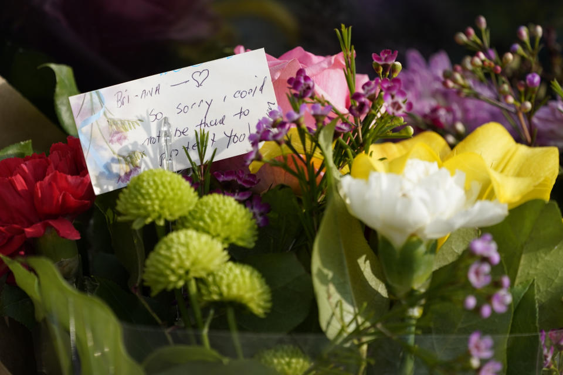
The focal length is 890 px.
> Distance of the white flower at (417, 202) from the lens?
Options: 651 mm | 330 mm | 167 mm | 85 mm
330 mm
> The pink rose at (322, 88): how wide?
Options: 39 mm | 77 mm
77 mm
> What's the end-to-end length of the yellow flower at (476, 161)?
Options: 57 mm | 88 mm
88 mm
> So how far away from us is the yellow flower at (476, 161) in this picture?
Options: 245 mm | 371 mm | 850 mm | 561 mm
371 mm
